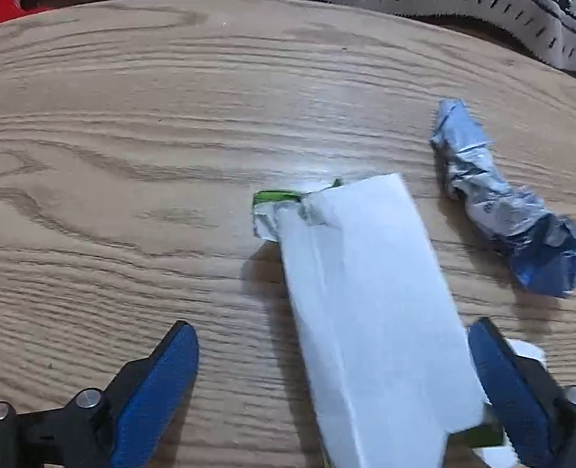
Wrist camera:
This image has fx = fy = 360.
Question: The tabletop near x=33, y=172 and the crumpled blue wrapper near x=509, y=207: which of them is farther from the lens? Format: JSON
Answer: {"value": "tabletop"}

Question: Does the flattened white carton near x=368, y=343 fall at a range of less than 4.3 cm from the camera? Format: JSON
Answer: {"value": false}

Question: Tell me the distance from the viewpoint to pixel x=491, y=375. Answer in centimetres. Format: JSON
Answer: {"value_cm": 8.4}

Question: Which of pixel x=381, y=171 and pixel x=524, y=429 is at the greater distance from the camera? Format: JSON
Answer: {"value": "pixel x=381, y=171"}

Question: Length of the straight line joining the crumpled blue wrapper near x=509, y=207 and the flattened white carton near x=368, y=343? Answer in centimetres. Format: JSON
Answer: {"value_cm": 8.7}

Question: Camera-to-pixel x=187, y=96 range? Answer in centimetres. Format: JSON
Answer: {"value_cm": 18.4}

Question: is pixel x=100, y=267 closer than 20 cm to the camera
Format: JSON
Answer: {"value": true}

